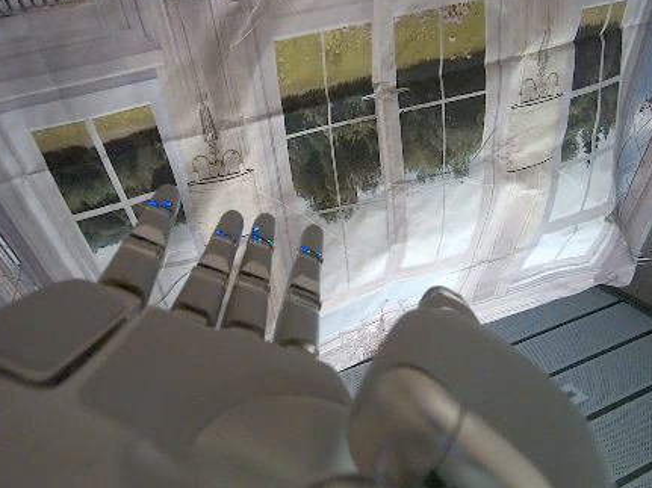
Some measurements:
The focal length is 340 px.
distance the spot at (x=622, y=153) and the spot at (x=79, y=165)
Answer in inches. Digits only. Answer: 46.1
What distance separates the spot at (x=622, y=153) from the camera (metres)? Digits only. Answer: 0.920
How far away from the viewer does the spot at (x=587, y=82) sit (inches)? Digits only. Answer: 27.3
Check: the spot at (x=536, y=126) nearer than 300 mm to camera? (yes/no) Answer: no
